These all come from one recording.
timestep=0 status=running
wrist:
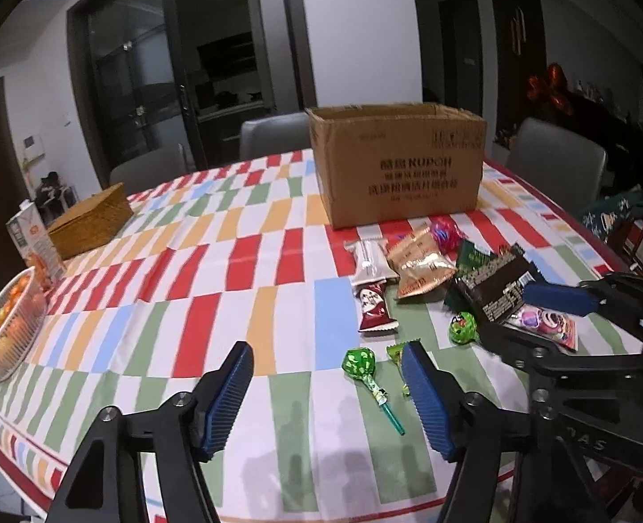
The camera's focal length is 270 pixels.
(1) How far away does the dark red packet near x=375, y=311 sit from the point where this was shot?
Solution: It's 22.8 centimetres away.
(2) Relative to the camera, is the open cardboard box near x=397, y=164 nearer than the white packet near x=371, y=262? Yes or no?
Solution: No.
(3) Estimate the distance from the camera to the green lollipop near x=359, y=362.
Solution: Looks like 18.8 centimetres.
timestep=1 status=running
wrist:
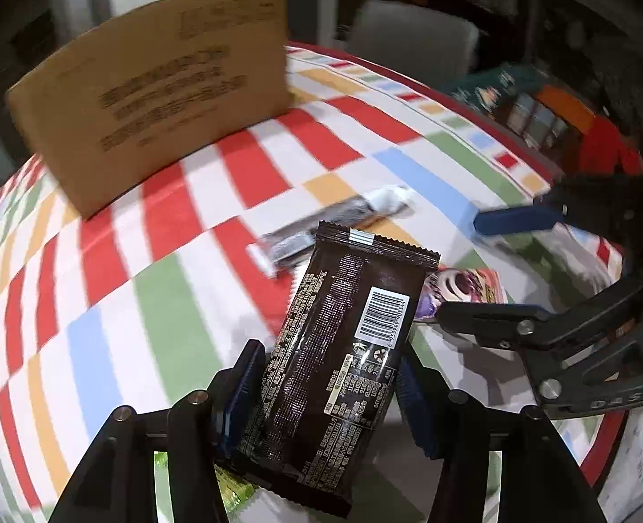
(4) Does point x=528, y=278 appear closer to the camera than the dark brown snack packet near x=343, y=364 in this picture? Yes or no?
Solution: No.
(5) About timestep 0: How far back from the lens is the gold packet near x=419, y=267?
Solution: The gold packet near x=419, y=267 sits about 24.2 centimetres away.
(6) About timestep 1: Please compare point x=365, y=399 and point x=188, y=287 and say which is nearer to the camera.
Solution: Point x=365, y=399, I think.
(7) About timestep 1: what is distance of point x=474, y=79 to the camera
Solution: The camera is 44.9 centimetres from point x=474, y=79.
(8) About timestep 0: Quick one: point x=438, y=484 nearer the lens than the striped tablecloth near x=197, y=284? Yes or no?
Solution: Yes.
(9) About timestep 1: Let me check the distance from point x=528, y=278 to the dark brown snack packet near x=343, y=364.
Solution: It's about 14.9 centimetres.
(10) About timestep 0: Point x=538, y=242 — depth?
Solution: It's roughly 30.3 centimetres from the lens.
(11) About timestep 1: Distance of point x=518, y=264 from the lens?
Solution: Depth: 15.7 centimetres.
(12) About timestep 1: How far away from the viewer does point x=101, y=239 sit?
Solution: The camera is 16.6 centimetres from point x=101, y=239.
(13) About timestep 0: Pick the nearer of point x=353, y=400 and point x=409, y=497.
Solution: Should be point x=409, y=497.
